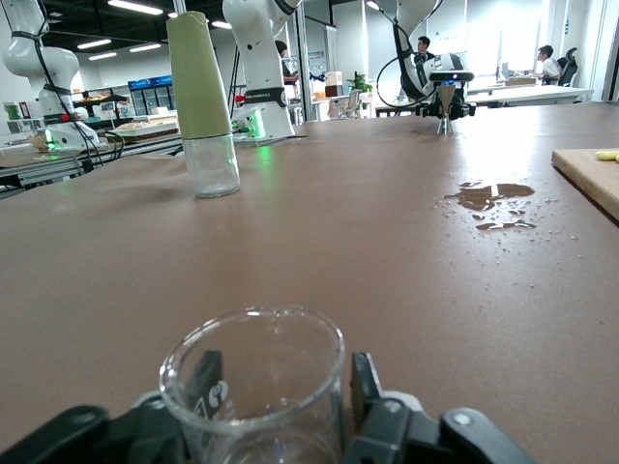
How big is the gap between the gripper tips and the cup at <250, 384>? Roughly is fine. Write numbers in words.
twenty-two millimetres

